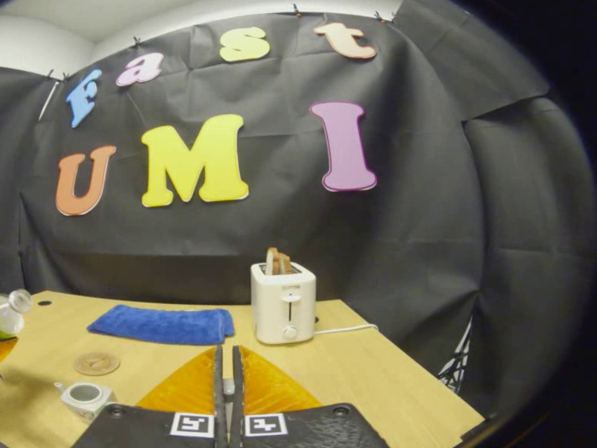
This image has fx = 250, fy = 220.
Question: Camera-to-point at (373,290) range?
Answer: approx. 70.8 centimetres

Question: Tell me the distance from the viewpoint to the point at (274,194).
Answer: approx. 70.3 centimetres

Question: How much distance lies between the point at (274,194) and the point at (59,222), point to point?
Answer: approx. 87.4 centimetres

Question: depth from camera for the point at (92,182)
Answer: approx. 71.1 centimetres

